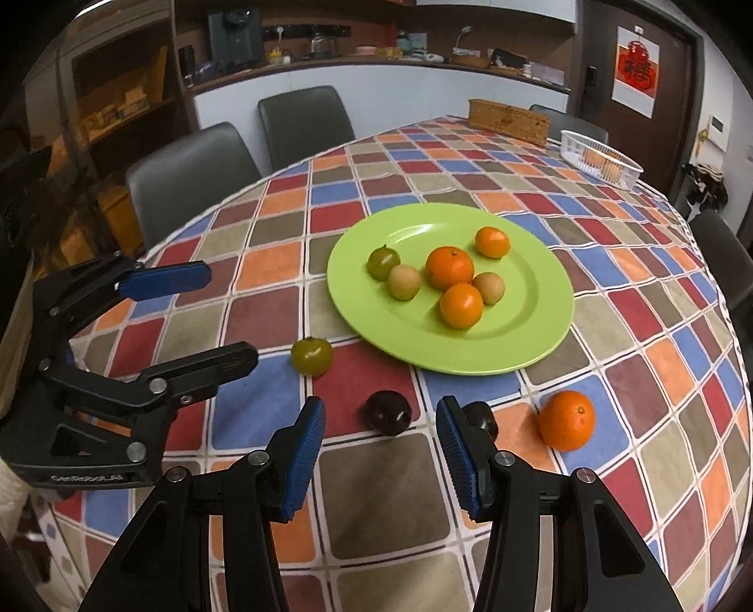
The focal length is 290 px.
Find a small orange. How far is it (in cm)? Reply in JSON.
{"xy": [448, 264], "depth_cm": 22.1}
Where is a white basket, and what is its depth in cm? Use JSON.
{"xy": [581, 151], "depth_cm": 48.9}
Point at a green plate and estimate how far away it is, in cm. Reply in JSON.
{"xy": [516, 332], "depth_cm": 20.1}
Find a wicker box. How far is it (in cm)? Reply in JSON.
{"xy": [529, 126], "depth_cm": 62.2}
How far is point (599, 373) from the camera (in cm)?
18.7
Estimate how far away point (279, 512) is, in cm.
6.5
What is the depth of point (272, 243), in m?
0.307
